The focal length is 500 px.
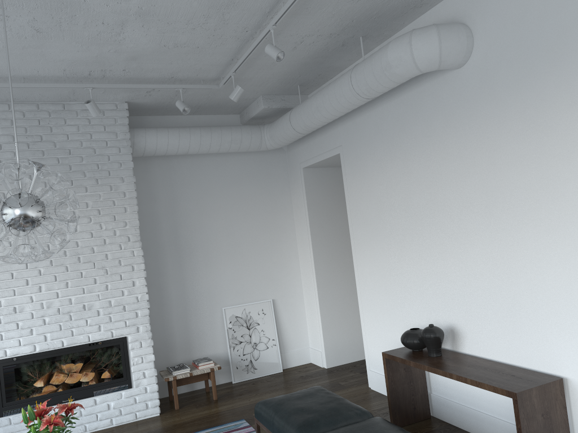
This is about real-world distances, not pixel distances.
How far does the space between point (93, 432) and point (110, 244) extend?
1799 millimetres

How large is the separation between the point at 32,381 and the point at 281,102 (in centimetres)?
377

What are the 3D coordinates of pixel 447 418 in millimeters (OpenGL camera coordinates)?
(1277, -1627, -4036)

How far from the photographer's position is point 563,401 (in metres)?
2.97

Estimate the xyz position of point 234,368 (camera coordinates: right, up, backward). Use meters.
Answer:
(-0.64, -1.79, -5.90)

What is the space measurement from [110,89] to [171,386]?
311cm

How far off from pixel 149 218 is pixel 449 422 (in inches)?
147

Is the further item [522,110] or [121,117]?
[121,117]

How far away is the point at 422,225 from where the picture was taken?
4110 mm

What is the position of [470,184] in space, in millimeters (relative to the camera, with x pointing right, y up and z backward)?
(1297, 228, -3577)

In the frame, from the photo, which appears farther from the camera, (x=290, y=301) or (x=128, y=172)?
(x=290, y=301)

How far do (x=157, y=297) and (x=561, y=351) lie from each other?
4.14 metres

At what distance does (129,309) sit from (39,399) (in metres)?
1.12

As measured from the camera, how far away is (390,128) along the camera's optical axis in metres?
4.39

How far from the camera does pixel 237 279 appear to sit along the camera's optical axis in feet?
20.0

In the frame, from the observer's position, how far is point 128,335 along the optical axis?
5.00 metres

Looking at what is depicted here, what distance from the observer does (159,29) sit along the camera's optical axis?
3560 mm

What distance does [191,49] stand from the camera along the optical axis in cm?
400

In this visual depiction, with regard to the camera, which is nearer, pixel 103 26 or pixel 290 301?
pixel 103 26

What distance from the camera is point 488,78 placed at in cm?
333

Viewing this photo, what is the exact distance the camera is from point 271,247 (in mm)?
6296

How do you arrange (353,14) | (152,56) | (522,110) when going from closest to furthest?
(522,110), (353,14), (152,56)

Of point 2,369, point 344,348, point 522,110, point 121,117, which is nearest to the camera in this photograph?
point 522,110
